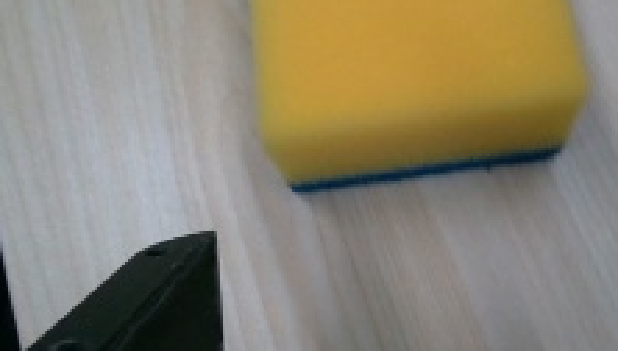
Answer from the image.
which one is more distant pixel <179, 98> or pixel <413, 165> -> Pixel <179, 98>, I'd say.
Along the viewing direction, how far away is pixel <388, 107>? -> Roughly 12.7 cm.
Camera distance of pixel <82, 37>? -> Approximately 18.7 cm.
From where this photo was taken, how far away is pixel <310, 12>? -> 13.7 cm from the camera.
